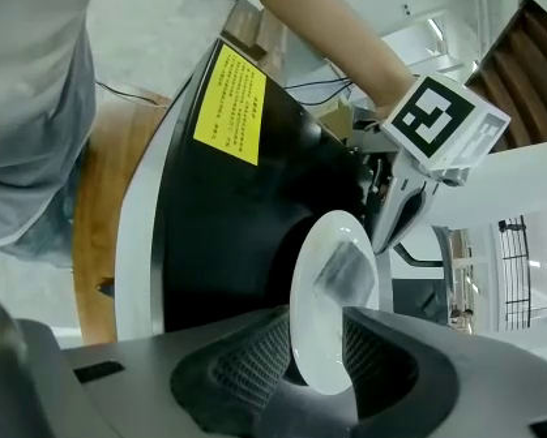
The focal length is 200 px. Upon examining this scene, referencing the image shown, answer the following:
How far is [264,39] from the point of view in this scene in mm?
1957

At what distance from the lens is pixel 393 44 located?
227.6cm

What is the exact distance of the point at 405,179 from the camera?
157mm

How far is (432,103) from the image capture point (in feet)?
0.335

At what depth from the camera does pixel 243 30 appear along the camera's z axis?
1879 millimetres

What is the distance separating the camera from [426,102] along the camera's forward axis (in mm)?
107

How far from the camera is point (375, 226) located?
0.190 metres

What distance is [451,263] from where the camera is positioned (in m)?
0.939

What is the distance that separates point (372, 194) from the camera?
0.189m
